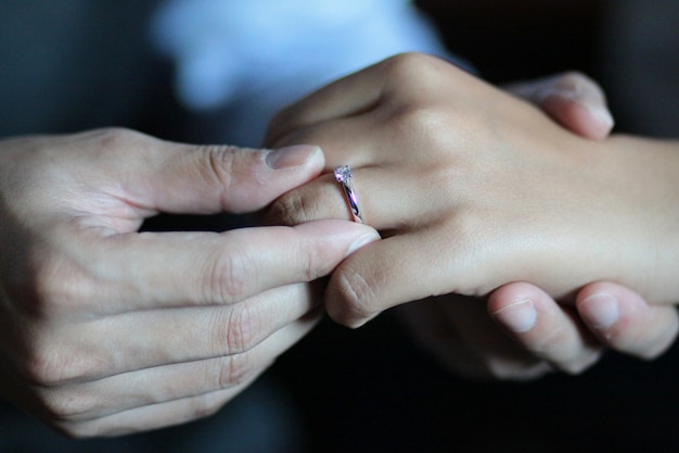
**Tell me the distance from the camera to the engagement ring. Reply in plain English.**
Looking through the camera, the engagement ring is about 27.4 cm away.

